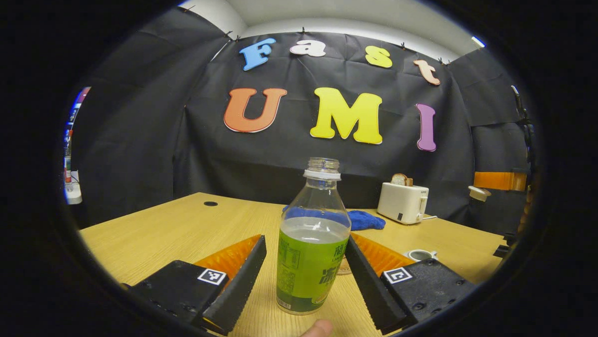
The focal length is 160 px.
Operator: the depth at the surface at (401, 272), in m? Leave out the unit.
Robot: 0.059
Operator: The surface at (342, 286) nearer to the lens than the surface at (418, 213)?
Robot: yes
Operator: Next: the surface at (305, 272) or the surface at (219, 195), which is closer to the camera?
Robot: surface at (305, 272)
Operator: Say the depth of the surface at (191, 107). I need it in m. Leave out the unit.
Robot: 0.599
Operator: How far back from the lens is the surface at (315, 136), in m? Leave out the unit.
Robot: 0.635
Operator: Length of the straight line joining the surface at (219, 195) and the surface at (305, 272), in m? Leave out the unit.
Robot: 0.649
Operator: Any idea how far the surface at (191, 107) is from the surface at (315, 136), in m? Leave out the unit.
Robot: 0.635
